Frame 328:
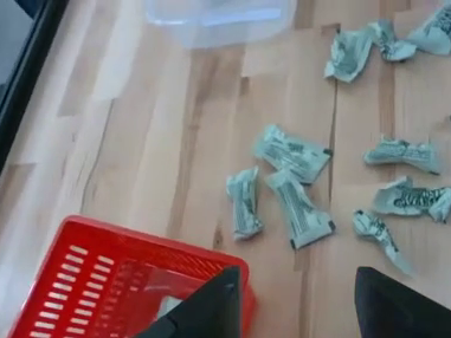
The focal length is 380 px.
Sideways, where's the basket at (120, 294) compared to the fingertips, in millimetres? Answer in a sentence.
Measured left/right from the fingertips, the basket at (120, 294) sits 123 millimetres left.

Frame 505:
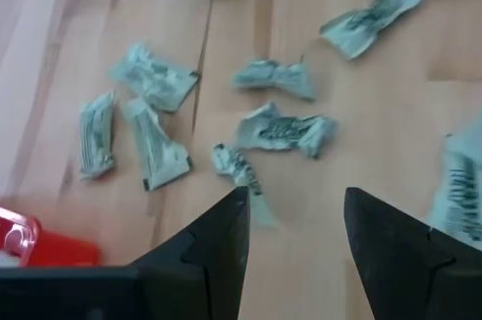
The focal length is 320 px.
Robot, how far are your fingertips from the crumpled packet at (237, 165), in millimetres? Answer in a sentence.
The gap from the gripper tips to the crumpled packet at (237, 165) is around 67 millimetres.

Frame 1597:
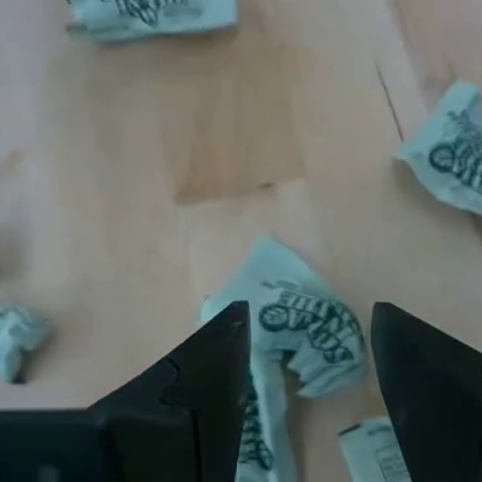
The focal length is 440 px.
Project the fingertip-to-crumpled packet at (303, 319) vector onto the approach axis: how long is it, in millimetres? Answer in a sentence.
The approach depth from the fingertips to the crumpled packet at (303, 319) is about 7 millimetres.

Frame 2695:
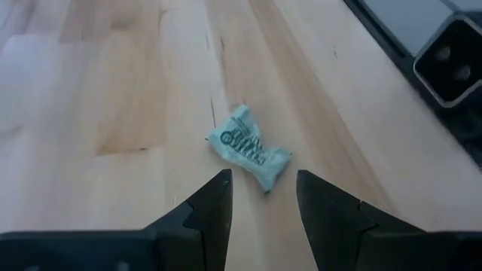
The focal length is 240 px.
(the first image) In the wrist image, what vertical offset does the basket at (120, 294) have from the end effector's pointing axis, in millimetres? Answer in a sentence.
Seen from the wrist camera, the basket at (120, 294) sits off the gripper axis vertically, at 103 millimetres down.

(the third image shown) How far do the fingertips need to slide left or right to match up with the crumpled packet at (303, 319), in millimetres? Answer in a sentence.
The left/right gap between the gripper fingers and the crumpled packet at (303, 319) measures 2 millimetres left.

